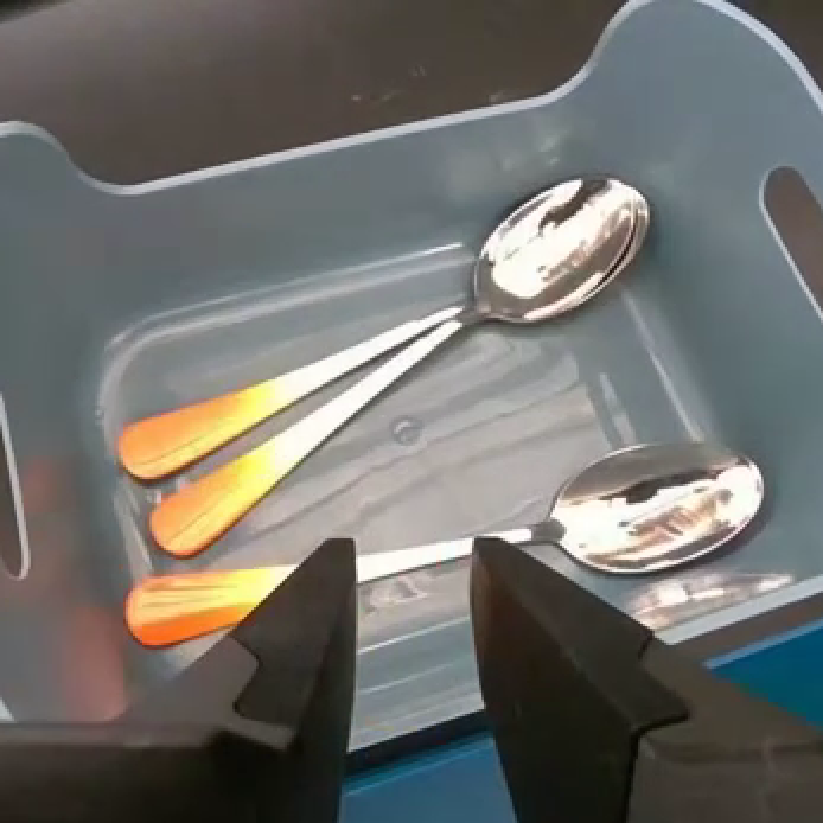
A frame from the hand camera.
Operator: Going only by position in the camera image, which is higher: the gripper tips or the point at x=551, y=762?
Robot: the gripper tips
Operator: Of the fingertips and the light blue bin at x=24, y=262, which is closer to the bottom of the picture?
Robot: the fingertips
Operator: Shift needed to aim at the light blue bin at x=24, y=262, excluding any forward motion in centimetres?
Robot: left: 8.6 cm and up: 3.2 cm
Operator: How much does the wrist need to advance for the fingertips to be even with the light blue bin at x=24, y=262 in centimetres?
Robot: 9.1 cm
